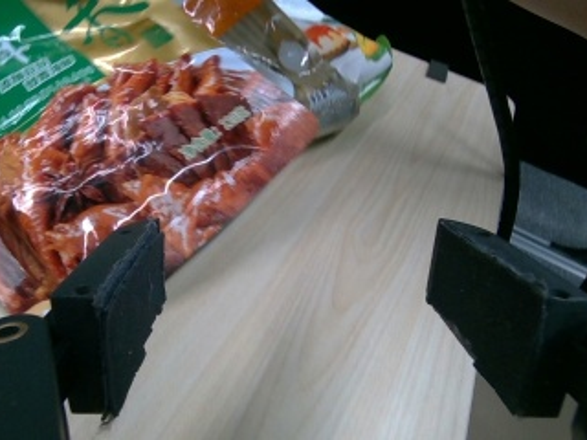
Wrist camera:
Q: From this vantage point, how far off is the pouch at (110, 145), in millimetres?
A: About 182mm.
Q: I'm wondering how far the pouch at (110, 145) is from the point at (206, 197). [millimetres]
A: About 51mm.
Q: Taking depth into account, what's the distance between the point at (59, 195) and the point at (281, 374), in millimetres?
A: About 125mm.
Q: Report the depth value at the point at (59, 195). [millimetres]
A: About 168mm.
